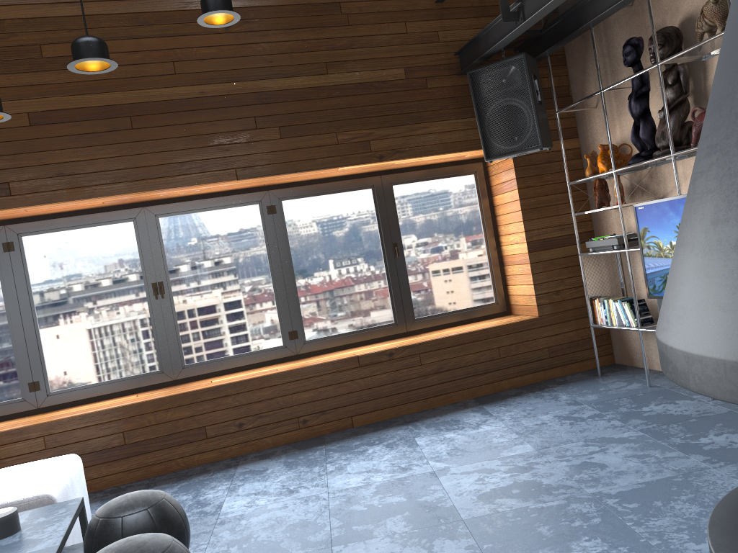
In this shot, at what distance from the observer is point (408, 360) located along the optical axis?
4.95 meters

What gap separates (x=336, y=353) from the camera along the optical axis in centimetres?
511

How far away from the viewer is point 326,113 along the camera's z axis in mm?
4814

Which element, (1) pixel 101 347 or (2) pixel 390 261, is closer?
(1) pixel 101 347

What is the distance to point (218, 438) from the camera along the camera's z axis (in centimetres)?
454

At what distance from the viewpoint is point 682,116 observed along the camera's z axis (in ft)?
13.5

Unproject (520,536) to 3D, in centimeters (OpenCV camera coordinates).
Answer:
(63, 108, 264)

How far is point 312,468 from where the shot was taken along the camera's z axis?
401cm

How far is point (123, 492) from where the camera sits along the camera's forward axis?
4.18 m

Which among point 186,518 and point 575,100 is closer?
point 186,518

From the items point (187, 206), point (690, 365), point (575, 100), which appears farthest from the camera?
point (575, 100)

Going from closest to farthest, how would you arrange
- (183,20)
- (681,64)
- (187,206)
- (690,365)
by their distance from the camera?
1. (690,365)
2. (681,64)
3. (183,20)
4. (187,206)

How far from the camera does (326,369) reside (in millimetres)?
4765

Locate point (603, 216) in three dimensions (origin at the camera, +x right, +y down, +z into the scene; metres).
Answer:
(1.94, -0.49, 5.29)

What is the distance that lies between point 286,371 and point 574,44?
11.6ft

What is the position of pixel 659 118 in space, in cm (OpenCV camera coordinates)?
(190, -102, 417)

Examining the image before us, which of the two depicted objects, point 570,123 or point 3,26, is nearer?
point 3,26

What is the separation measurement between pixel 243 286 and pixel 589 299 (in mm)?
2893

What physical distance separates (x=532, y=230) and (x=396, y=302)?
1279 mm

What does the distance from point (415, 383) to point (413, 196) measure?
63.5 inches

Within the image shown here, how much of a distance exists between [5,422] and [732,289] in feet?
15.5

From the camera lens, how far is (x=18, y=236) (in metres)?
4.63

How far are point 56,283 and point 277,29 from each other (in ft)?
8.14
